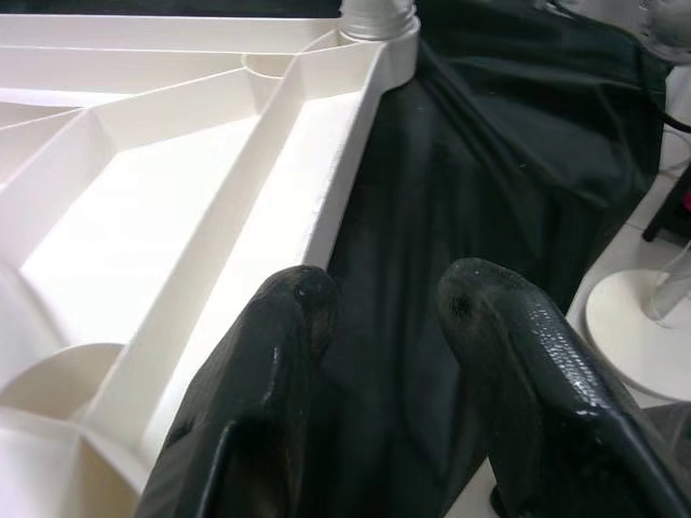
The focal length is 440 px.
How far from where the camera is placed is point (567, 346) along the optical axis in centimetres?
6.1

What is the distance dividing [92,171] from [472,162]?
0.20m

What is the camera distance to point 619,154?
250 millimetres

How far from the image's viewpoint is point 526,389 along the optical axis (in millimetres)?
62

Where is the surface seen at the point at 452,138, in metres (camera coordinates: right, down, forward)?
(0.060, -0.069, 0.252)

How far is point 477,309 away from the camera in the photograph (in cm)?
7.7

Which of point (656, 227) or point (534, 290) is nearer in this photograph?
point (534, 290)

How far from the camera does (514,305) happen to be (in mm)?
68

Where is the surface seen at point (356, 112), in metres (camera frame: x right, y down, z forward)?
(0.004, -0.069, 0.207)

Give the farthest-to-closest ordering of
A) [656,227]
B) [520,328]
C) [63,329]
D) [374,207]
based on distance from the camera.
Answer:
[656,227], [374,207], [63,329], [520,328]

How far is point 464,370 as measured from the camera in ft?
0.29

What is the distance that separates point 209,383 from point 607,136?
0.28 meters

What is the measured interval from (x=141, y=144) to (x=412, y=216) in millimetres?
155

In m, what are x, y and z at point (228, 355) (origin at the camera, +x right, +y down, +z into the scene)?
(-0.018, 0.015, 0.065)

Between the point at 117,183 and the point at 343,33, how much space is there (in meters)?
0.16

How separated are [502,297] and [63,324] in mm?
159

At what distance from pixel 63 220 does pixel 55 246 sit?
0.02 meters

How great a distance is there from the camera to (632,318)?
0.90 meters

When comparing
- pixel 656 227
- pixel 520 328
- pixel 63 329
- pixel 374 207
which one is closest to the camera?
pixel 520 328

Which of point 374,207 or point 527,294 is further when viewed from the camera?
point 374,207

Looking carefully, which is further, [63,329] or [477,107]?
[477,107]

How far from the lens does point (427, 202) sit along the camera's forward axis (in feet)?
0.72

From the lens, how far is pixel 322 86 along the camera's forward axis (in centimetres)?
24.5
